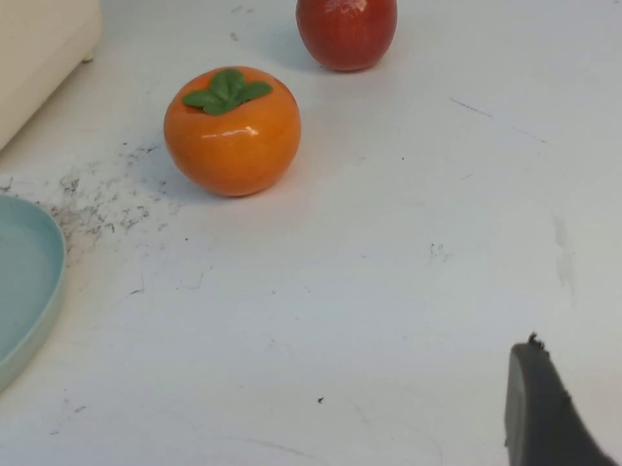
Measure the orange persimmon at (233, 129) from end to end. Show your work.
Physical size ≈ 8.1 cm
Endpoints: (178, 92), (288, 166)
Size in the image = sqrt((288 - 178)^2 + (166 - 92)^2) = 133 px
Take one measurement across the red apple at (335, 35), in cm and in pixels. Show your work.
Physical size ≈ 7.4 cm
Endpoints: (300, 35), (393, 35)
Size in the image = 393 - 300 = 93 px
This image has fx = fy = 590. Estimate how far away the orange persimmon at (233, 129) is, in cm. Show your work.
Distance = focal length * physical size / size in the image = 590 * 8.1 / 133 = 35.9 cm
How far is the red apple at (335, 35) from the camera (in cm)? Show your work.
Distance = focal length * physical size / size in the image = 590 * 7.4 / 93 = 46.9 cm
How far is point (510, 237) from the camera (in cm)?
32.6
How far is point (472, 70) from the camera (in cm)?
47.3
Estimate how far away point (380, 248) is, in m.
0.329
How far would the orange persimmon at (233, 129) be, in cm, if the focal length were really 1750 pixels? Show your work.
Distance = focal length * physical size / size in the image = 1750 * 8.1 / 133 = 106.6 cm
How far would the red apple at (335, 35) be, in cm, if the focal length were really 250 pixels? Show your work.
Distance = focal length * physical size / size in the image = 250 * 7.4 / 93 = 19.9 cm
